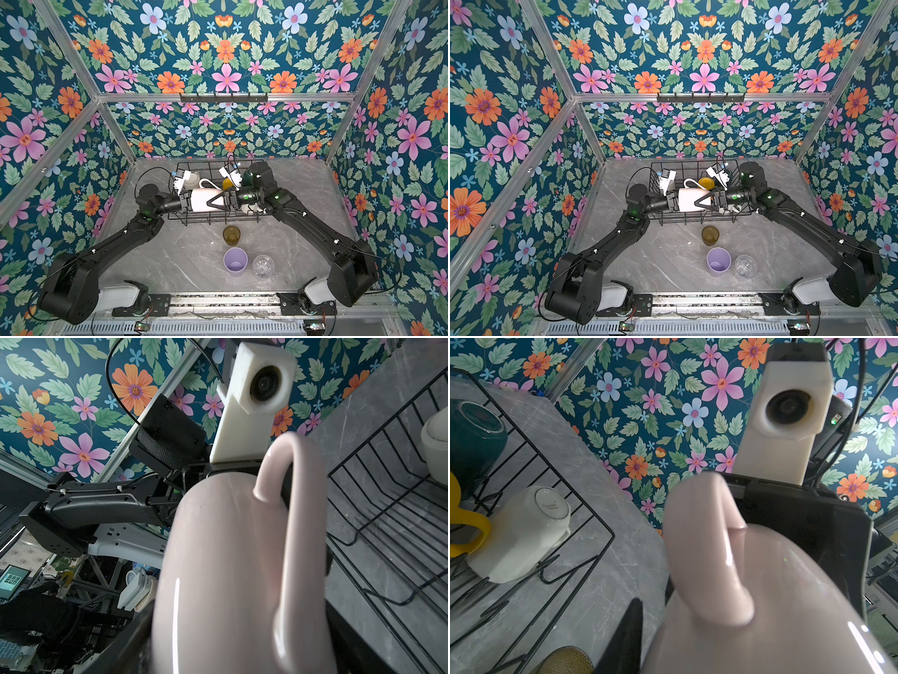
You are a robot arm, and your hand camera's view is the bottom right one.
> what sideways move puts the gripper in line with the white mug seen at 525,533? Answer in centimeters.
17.1 centimetres to the left
